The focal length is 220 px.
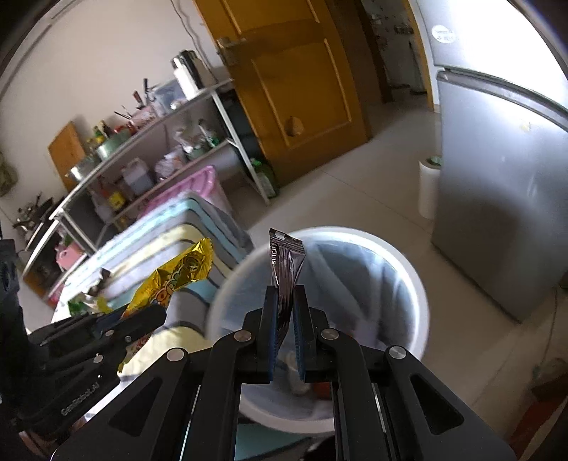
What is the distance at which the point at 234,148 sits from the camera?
1296mm

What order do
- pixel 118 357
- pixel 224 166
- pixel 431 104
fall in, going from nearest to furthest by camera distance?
pixel 118 357
pixel 224 166
pixel 431 104

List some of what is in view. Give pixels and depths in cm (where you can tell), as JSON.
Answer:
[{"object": "silver fridge", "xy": [497, 198]}, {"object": "dark brown foil sachet", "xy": [285, 266], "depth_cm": 12.6}]

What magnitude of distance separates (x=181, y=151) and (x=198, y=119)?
0.737 ft

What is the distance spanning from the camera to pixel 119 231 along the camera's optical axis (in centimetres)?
121.1

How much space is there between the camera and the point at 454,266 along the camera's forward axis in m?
0.595

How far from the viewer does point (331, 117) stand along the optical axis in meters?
1.202

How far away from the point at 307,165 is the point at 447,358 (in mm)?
1235

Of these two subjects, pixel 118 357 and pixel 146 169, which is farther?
pixel 146 169

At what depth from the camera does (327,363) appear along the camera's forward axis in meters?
0.068

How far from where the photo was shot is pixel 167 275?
0.474ft

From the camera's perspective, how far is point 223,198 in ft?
3.602

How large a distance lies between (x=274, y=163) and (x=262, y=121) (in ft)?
0.868

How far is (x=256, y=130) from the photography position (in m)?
1.084

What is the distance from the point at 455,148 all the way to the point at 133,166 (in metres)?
1.464

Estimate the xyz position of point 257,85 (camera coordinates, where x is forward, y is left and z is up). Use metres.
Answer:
(0.938, 0.129, 0.799)

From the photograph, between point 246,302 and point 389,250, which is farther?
point 246,302

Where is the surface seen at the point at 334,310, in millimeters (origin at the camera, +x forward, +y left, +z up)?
(352, -88, -121)
